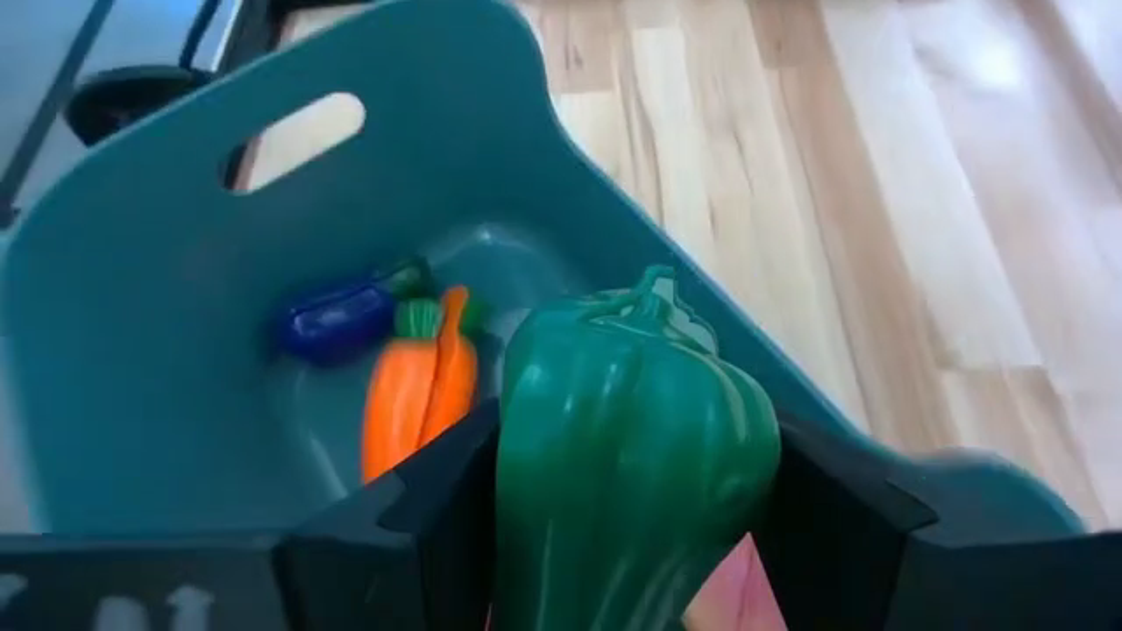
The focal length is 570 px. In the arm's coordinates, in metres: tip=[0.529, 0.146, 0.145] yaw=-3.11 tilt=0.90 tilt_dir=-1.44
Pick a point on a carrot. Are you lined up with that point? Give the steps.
Carrot: pixel (418, 389)
Where the gripper would land if lowered straight down: (618, 420)
Error right in the image ~ -0.083 m
Error up in the image ~ 0.055 m
Image right, in the arm's axes = (cos(yaw), sin(yaw)) = (cos(-3.11), sin(-3.11)) = (-1.000, -0.032)
Image up, in the arm's axes = (-sin(yaw), cos(yaw)) = (0.032, -1.000)
Move = error right * image right + error up * image up = -0.083 * (-1.000, -0.032) + 0.055 * (0.032, -1.000) = (0.085, -0.052) m
Goal = tip + move = (0.529, 0.146) + (0.085, -0.052) = (0.614, 0.094) m
Distance to move = sqrt(0.085**2 + (-0.052)**2) = 0.100 m
Lined up (within 0.02 m)? 0.100 >= 0.02, so no
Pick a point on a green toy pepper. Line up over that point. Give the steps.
Green toy pepper: pixel (633, 458)
Where the gripper would land if lowered straight down: (618, 420)
Error right in the image ~ 0.002 m
Error up in the image ~ -0.018 m
Image right, in the arm's axes = (cos(yaw), sin(yaw)) = (cos(-3.11), sin(-3.11)) = (-1.000, -0.032)
Image up, in the arm's axes = (-sin(yaw), cos(yaw)) = (0.032, -1.000)
Move = error right * image right + error up * image up = 0.002 * (-1.000, -0.032) + (-0.018) * (0.032, -1.000) = (-0.003, 0.018) m
Goal = tip + move = (0.529, 0.146) + (-0.003, 0.018) = (0.526, 0.164) m
Distance to move = sqrt((-0.003)**2 + 0.018**2) = 0.018 m
Already lined up (within 0.02 m)? 0.018 < 0.02, so yes
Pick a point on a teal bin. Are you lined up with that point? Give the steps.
Teal bin: pixel (158, 351)
Where the gripper would land if lowered straight down: (618, 420)
Error right in the image ~ -0.166 m
Error up in the image ~ 0.056 m
Image right, in the arm's axes = (cos(yaw), sin(yaw)) = (cos(-3.11), sin(-3.11)) = (-1.000, -0.032)
Image up, in the arm's axes = (-sin(yaw), cos(yaw)) = (0.032, -1.000)
Move = error right * image right + error up * image up = -0.166 * (-1.000, -0.032) + 0.056 * (0.032, -1.000) = (0.168, -0.051) m
Goal = tip + move = (0.529, 0.146) + (0.168, -0.051) = (0.697, 0.095) m
Distance to move = sqrt(0.168**2 + (-0.051)**2) = 0.176 m
Lined up (within 0.02 m)? 0.176 >= 0.02, so no
